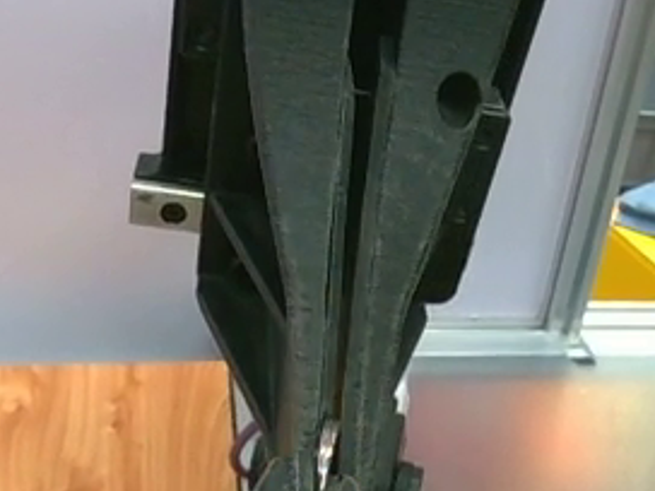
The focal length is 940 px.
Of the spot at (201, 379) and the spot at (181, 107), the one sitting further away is the spot at (201, 379).
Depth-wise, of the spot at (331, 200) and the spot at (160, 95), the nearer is the spot at (331, 200).
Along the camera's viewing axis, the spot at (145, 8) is 26.9 in out.
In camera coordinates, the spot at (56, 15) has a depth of 26.7 in.
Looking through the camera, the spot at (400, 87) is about 6.4 in away.
